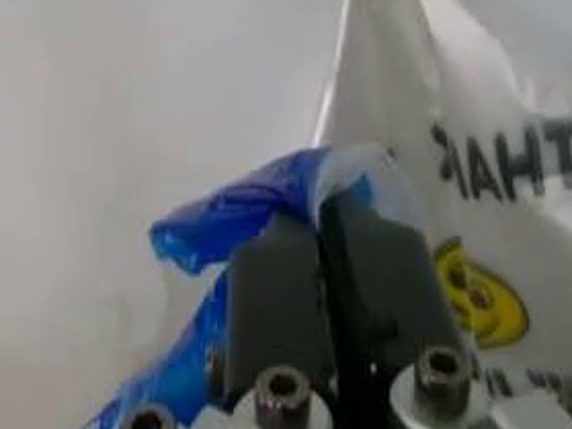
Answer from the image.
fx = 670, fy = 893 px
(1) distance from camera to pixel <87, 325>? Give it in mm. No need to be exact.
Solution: roughly 711 mm
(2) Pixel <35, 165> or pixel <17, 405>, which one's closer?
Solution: pixel <35, 165>
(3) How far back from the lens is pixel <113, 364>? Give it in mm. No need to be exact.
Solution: roughly 715 mm
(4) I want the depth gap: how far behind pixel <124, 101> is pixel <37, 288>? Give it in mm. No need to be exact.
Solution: roughly 133 mm
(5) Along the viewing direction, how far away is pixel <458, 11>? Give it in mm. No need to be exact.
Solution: roughly 422 mm
